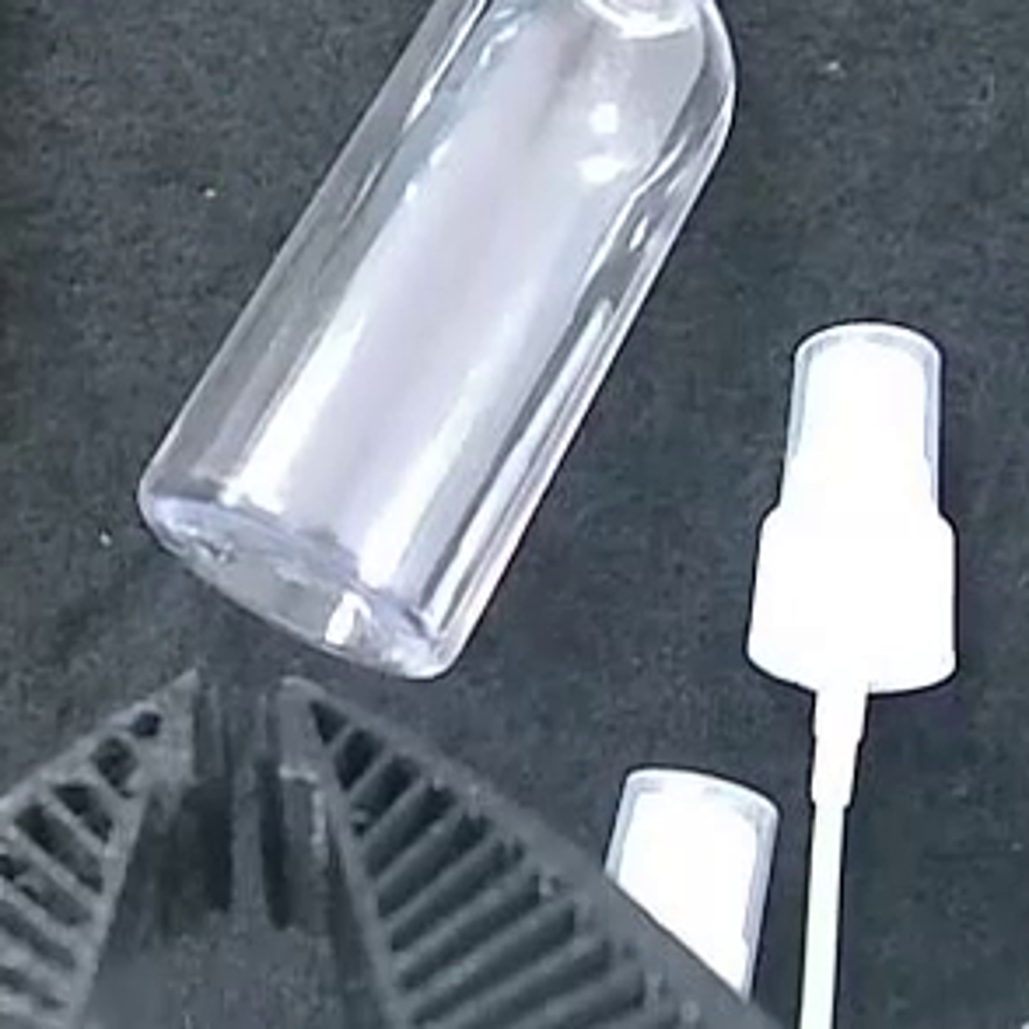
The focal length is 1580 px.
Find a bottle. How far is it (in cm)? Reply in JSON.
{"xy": [358, 460], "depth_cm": 18.3}
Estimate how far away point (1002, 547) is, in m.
0.205
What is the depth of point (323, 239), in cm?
20.2
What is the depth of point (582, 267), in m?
0.200
